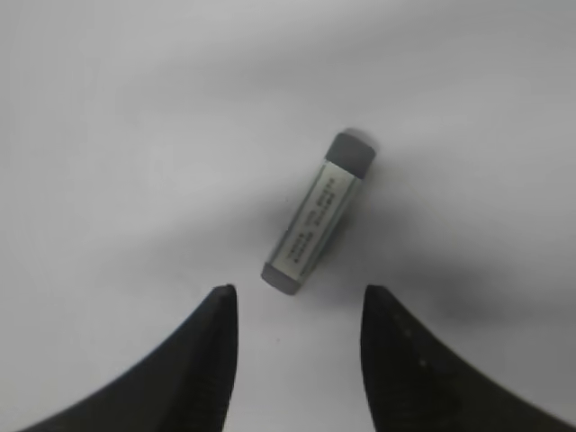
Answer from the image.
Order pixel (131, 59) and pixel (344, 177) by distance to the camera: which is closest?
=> Pixel (344, 177)
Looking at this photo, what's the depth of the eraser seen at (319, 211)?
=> 152 mm
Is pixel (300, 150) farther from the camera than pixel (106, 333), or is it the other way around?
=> Pixel (106, 333)
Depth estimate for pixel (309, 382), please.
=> 174 mm
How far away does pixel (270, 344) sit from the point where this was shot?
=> 175 mm
